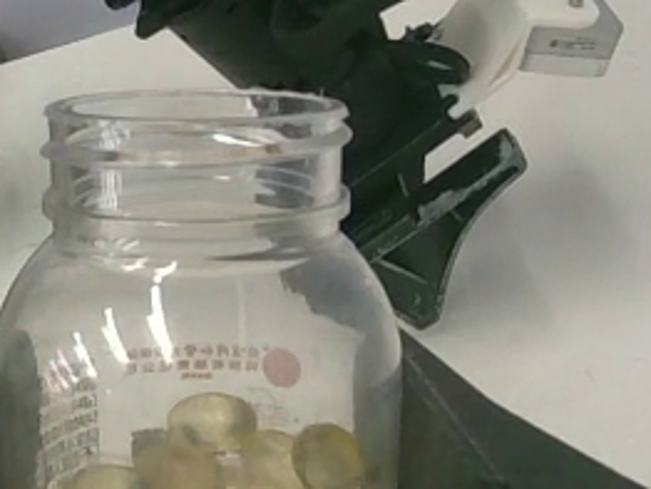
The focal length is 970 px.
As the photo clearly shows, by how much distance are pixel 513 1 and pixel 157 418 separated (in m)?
0.338

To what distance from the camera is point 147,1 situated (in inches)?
14.85

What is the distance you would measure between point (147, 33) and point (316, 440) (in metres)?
0.307

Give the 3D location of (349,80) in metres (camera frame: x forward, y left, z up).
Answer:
(0.401, -0.009, 0.068)

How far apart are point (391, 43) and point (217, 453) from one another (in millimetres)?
346

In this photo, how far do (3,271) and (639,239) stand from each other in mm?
380

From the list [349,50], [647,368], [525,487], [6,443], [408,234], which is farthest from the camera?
[647,368]

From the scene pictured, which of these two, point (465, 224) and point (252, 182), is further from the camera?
point (465, 224)

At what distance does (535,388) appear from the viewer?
47.5 centimetres

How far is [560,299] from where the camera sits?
1.678 feet

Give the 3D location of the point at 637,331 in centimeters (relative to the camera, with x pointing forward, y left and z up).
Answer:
(49.0, -14.9, -4.2)

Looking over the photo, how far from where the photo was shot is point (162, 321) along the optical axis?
0.100 m

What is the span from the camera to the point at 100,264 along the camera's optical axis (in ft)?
0.332

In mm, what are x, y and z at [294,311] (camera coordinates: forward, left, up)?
(104, 4, -7)

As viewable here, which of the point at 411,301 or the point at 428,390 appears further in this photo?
the point at 411,301

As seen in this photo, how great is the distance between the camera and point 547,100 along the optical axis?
62.8cm

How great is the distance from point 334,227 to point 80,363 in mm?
32

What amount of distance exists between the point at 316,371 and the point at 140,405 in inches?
0.76

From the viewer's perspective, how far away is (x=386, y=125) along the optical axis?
41.7 centimetres

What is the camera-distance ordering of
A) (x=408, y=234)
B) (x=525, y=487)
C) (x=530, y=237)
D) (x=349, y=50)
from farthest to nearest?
(x=530, y=237) > (x=408, y=234) > (x=349, y=50) > (x=525, y=487)

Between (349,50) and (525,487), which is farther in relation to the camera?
(349,50)

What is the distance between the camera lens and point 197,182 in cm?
9.7

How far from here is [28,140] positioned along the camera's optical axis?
71.2 cm
